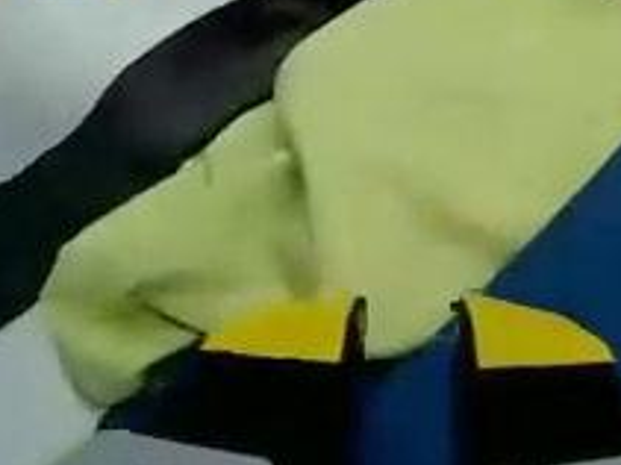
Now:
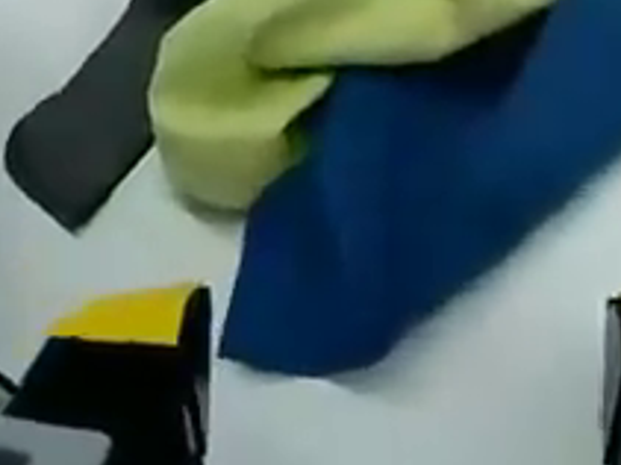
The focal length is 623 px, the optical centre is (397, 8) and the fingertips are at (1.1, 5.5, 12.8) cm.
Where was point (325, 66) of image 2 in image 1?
[192, 326]
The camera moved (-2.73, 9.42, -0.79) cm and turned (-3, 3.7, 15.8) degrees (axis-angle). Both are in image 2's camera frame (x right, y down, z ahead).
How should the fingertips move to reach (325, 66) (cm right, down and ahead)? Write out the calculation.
Same point in image 1: (192, 326)
Lens distortion: too large to triangulate
Estimated depth ~ 19.1 cm
Right of the camera = (x - centre x) * depth / focal length = (325 - 397) * 19.1 / 623 = -2.2 cm
Down from the camera = (y - centre y) * depth / focal length = (66 - 8) * 19.1 / 623 = 1.8 cm
From the fingertips = (right, down, depth) - fingertips = (-2.2, 1.8, 19.1) - (1.1, 5.5, 12.8) = (-3.3, -3.7, 6.3) cm
Between the fingers? no
